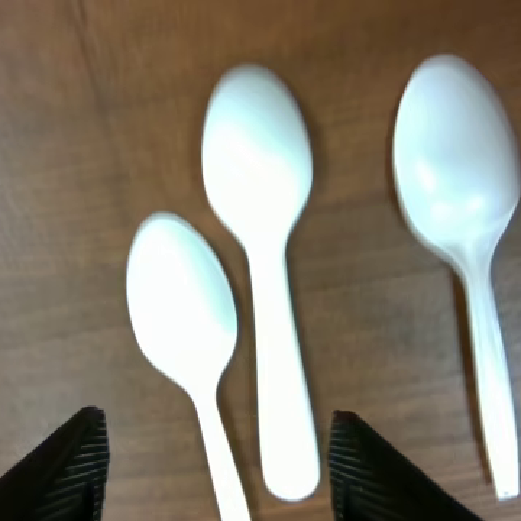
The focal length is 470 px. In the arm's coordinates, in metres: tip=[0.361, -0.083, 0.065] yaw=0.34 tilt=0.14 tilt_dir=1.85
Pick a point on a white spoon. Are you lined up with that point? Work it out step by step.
White spoon: at (255, 138)
Going straight down, the gripper lands at: (216, 299)
Gap right in the image ≈ 0.012 m
Gap up in the image ≈ 0.054 m
Image right, in the arm's axes = (cos(yaw), sin(yaw)) = (cos(0.34), sin(0.34)) = (0.943, 0.333)
Image up, in the arm's axes = (-sin(yaw), cos(yaw)) = (-0.333, 0.943)
Move = gap right × image right + gap up × image up = 0.012 × (0.943, 0.333) + 0.054 × (-0.333, 0.943) = (-0.007, 0.055) m
Target = tip + move = (0.361, -0.083) + (-0.007, 0.055) = (0.354, -0.028) m
Length of the move = √((-0.007)² + 0.055²) = 0.055 m
Lined up (within 0.02 m)? 0.055 ≥ 0.02, so no
